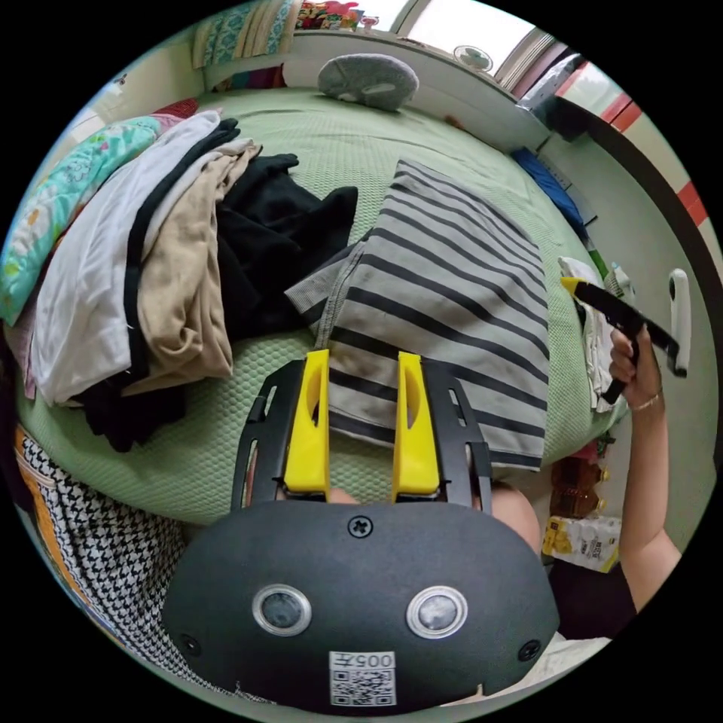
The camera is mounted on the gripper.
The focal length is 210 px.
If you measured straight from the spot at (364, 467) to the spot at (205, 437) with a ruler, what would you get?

14.5 cm

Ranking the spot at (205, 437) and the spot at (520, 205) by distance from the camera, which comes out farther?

The spot at (520, 205)

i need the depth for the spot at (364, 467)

17.9 cm

